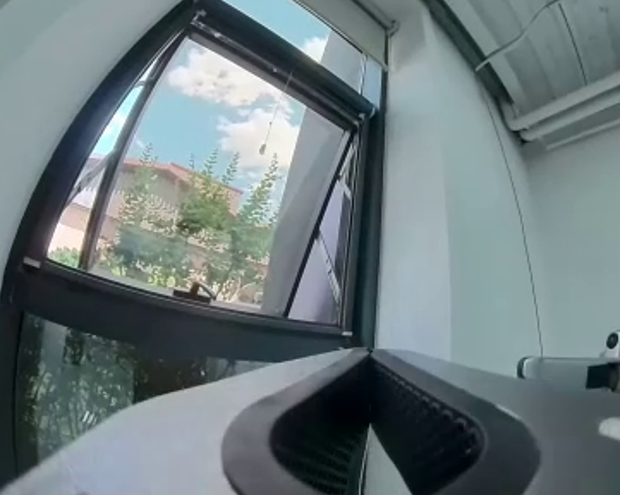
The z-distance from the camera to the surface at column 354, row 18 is 876 mm.
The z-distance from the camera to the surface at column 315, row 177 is 924 mm.
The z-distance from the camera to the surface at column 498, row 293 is 650 mm.
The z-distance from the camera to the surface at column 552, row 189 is 1350 mm.
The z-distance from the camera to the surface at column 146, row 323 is 431 mm.
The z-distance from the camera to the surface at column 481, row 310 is 562 mm.
